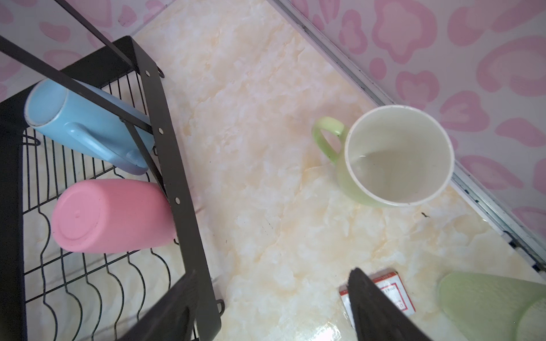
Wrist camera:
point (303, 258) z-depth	251 mm
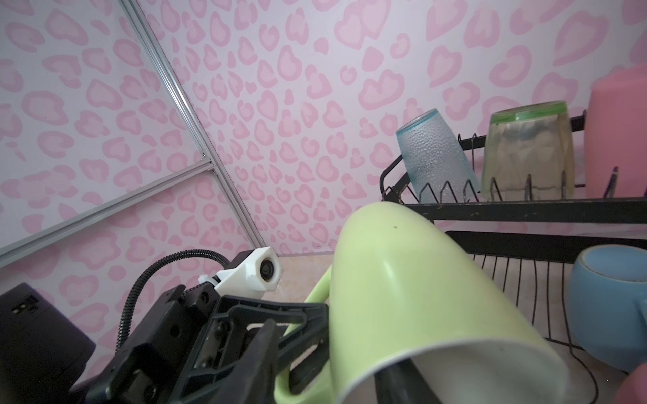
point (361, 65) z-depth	494 mm
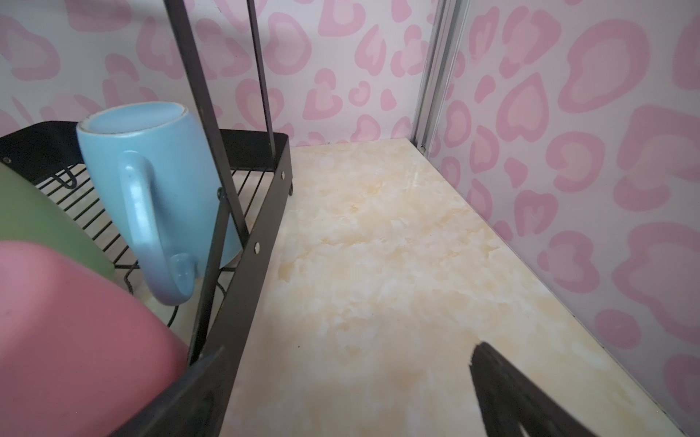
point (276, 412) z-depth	157 mm
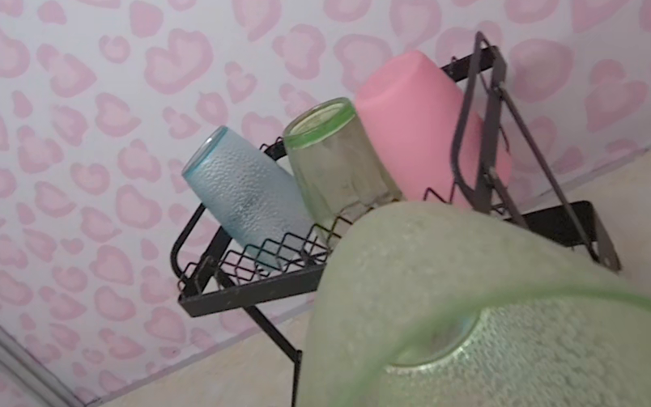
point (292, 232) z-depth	475 mm
